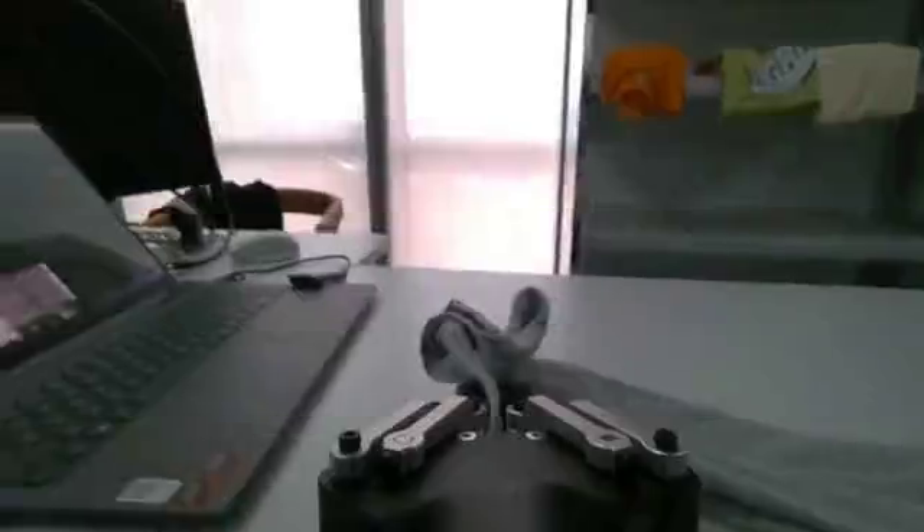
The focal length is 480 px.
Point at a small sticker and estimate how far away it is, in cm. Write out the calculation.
Pixel: (153, 490)
Endpoints: (121, 490), (178, 490)
Size in pixels = 178 - 121 = 57 px
True size ≈ 2.9 cm
Depth = focal length * true size / size in pixels = 480 * 2.9 / 57 = 24.4 cm
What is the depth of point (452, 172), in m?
1.764
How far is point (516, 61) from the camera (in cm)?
161.6
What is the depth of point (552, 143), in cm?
165.7
